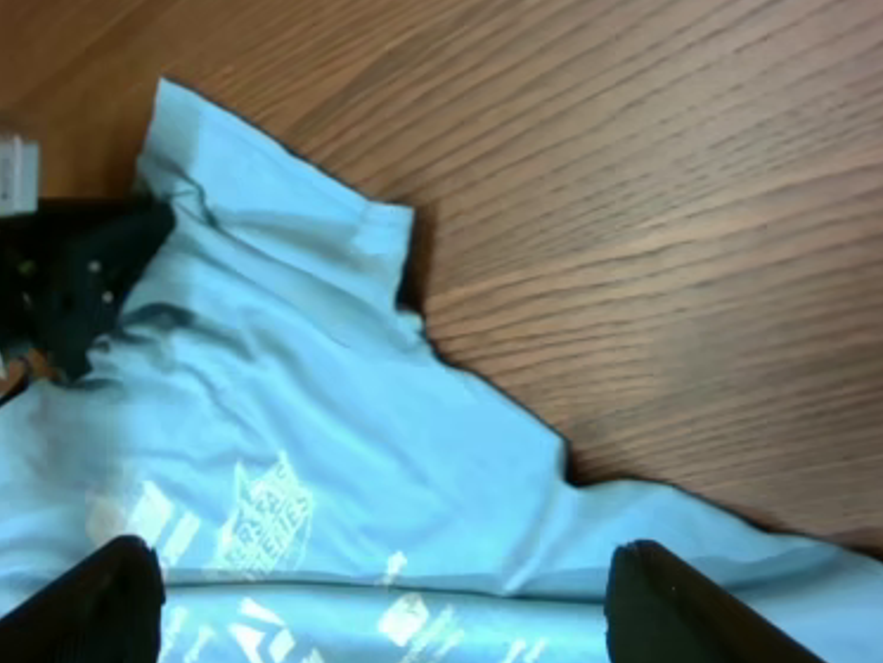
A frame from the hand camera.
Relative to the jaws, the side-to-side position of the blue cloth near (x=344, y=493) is twenty-two millimetres left.
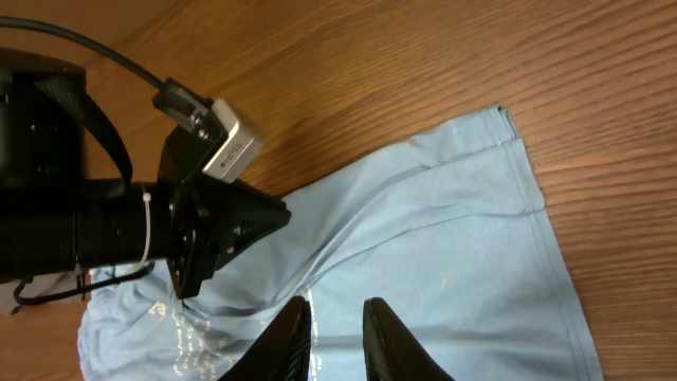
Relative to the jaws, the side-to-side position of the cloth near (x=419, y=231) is eighty millimetres right.
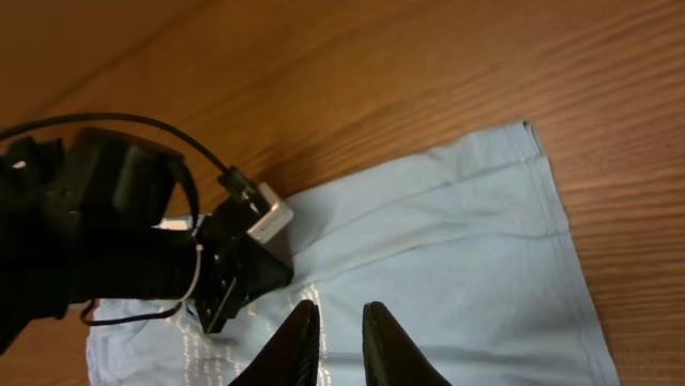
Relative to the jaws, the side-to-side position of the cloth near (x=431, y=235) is eighty-five millimetres right.
